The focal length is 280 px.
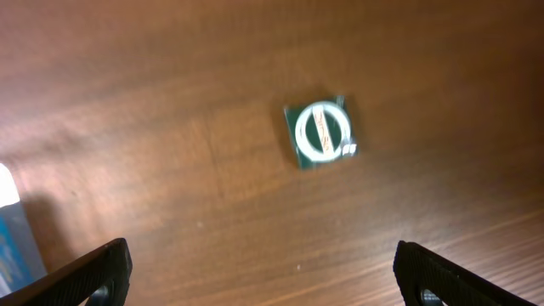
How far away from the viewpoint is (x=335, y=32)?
11.96 inches

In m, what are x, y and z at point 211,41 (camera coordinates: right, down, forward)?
(-0.064, -0.121, 0.300)

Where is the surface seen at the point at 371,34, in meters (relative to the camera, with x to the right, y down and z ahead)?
(0.114, -0.131, 0.305)

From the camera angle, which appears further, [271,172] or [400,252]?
[271,172]

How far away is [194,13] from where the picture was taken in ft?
0.979

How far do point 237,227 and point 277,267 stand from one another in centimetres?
6.4

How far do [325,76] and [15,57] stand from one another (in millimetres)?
335

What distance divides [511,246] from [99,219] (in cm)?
47.1

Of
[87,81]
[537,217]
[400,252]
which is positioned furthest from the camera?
[537,217]

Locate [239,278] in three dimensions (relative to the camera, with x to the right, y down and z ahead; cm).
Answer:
(-3.4, 14.2, 30.8)

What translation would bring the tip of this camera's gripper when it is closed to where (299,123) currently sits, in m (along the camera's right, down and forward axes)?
(0.031, -0.063, 0.184)

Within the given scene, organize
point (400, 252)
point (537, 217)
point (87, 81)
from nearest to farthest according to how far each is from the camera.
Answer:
point (400, 252), point (87, 81), point (537, 217)

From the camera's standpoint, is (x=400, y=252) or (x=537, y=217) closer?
(x=400, y=252)

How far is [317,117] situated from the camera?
0.279 m

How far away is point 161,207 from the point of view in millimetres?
303

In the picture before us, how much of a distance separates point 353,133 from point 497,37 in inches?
8.17

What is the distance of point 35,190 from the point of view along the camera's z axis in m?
0.298

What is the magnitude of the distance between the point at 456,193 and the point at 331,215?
0.146 meters

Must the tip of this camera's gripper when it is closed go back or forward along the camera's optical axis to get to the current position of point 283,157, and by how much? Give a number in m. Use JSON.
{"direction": "forward", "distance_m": 0.211}

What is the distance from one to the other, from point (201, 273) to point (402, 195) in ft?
0.797

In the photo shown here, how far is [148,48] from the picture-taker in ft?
0.977

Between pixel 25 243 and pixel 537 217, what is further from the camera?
pixel 537 217

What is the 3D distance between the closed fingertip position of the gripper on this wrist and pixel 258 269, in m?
0.235

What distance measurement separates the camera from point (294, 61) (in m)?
0.303

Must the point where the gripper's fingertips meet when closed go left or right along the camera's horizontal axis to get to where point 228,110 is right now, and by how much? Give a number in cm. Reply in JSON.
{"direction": "left", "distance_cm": 4.5}

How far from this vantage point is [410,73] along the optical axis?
308mm

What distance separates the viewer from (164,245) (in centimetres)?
30.4
